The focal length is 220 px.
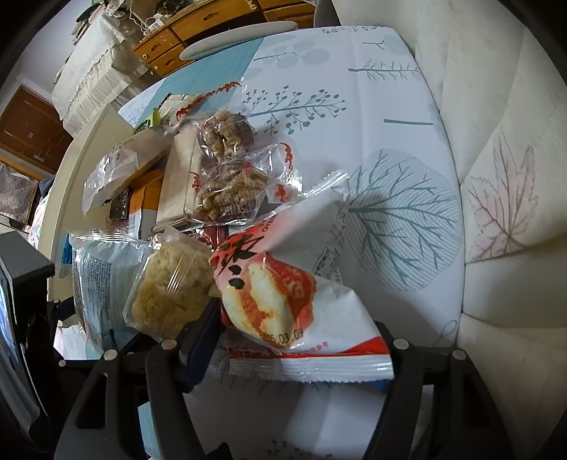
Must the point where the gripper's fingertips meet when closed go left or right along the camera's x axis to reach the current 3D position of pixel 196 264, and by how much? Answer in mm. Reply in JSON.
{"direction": "left", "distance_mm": 57}

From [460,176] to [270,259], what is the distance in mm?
146

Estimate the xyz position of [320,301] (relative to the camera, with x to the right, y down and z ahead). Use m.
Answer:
(0.013, 0.021, 0.076)

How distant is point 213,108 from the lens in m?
0.210

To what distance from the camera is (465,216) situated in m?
0.108

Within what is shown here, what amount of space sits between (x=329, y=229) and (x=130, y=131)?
329 millimetres

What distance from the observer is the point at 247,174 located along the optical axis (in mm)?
137

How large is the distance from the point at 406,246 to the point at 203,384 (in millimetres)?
187

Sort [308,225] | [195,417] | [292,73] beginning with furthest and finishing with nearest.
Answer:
[292,73] → [195,417] → [308,225]

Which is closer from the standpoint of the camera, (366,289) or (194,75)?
(366,289)

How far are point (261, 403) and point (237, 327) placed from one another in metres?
0.096

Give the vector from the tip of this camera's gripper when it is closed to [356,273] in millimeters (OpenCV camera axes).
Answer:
(44, -18, 0)

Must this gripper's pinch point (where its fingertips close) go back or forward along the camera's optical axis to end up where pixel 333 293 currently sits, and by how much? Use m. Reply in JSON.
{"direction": "back", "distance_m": 0.051}

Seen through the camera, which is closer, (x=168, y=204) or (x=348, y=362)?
(x=348, y=362)

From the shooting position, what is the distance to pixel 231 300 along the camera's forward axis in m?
0.082

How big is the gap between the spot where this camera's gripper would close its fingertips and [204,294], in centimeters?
5.3

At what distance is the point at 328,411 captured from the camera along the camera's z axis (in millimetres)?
113

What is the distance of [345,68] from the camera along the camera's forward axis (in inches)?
6.60

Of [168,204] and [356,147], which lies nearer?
[356,147]

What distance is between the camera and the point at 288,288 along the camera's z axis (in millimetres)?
74

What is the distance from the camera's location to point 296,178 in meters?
0.153

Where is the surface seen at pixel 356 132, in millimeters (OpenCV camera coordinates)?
(57, -89, 149)

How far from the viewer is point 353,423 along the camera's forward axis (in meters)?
0.105

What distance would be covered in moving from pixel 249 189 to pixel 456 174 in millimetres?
152

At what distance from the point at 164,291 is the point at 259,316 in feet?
0.278

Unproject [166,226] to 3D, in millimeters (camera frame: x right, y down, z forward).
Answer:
(-105, -16, 173)

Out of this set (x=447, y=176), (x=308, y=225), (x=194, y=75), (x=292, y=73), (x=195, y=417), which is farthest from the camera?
(x=194, y=75)
